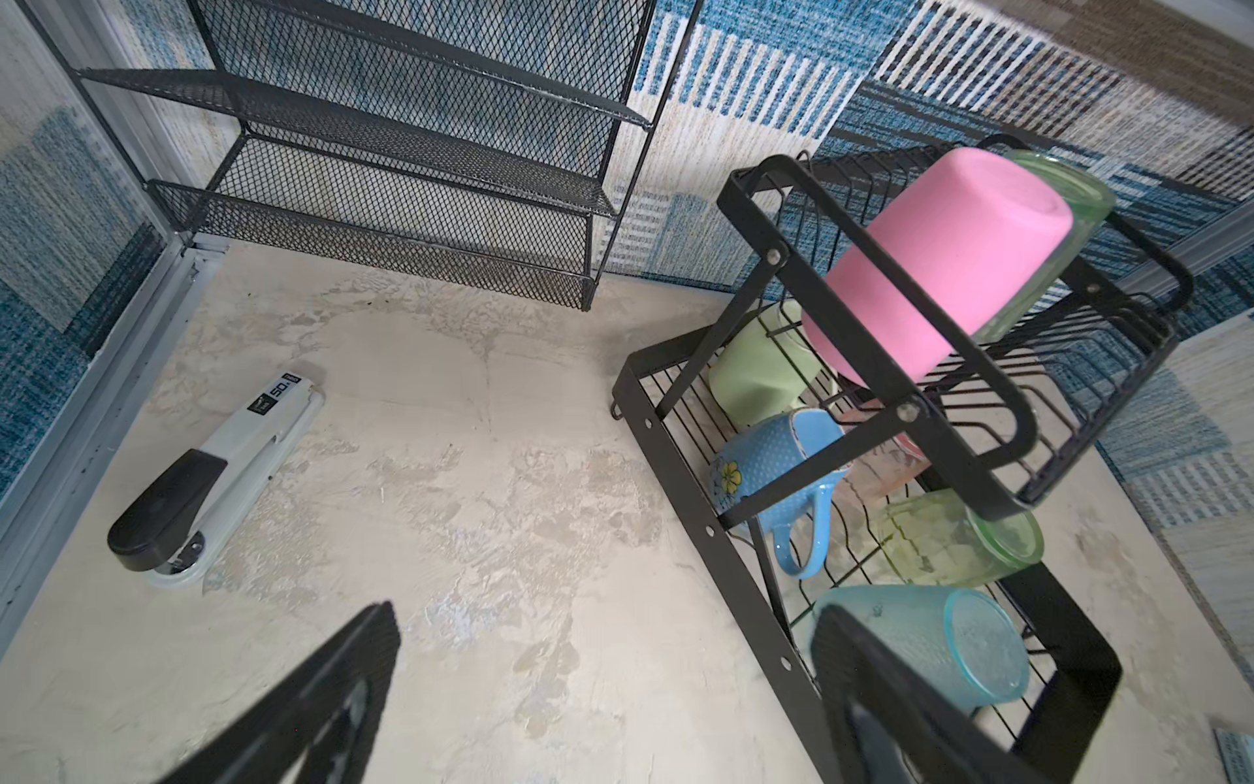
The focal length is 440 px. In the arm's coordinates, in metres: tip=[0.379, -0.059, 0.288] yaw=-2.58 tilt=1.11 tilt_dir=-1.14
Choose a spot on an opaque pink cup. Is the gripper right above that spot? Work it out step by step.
Opaque pink cup: at (977, 224)
Where the gripper would land: (504, 689)
Gap right in the picture ≈ 0.158 m
Gap up in the picture ≈ 0.148 m
Picture right, in the arm's axes = (cos(yaw), sin(yaw)) = (cos(-2.58), sin(-2.58)) = (-0.846, -0.533)
Picture up, in the arm's axes = (-sin(yaw), cos(yaw)) = (0.533, -0.846)
Move = gap right * picture right + gap up * picture up = 0.158 * (-0.846, -0.533) + 0.148 * (0.533, -0.846) = (-0.055, -0.209) m
Target = tip + move = (0.379, -0.059) + (-0.055, -0.209) = (0.324, -0.268) m
Length of the move = sqrt((-0.055)^2 + (-0.209)^2) = 0.216 m
Lined up (within 0.02 m)? 0.216 >= 0.02, so no
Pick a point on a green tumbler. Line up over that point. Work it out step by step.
Green tumbler: at (755, 379)
Where the gripper would land: (504, 689)
Gap right in the picture ≈ 0.197 m
Gap up in the picture ≈ 0.228 m
Picture right, in the arm's axes = (cos(yaw), sin(yaw)) = (cos(-2.58), sin(-2.58)) = (-0.846, -0.533)
Picture up, in the arm's axes = (-sin(yaw), cos(yaw)) = (0.533, -0.846)
Move = gap right * picture right + gap up * picture up = 0.197 * (-0.846, -0.533) + 0.228 * (0.533, -0.846) = (-0.045, -0.298) m
Target = tip + move = (0.379, -0.059) + (-0.045, -0.298) = (0.334, -0.357) m
Length of the move = sqrt((-0.045)^2 + (-0.298)^2) = 0.301 m
Lined up to begin with (within 0.02 m)? 0.301 >= 0.02, so no
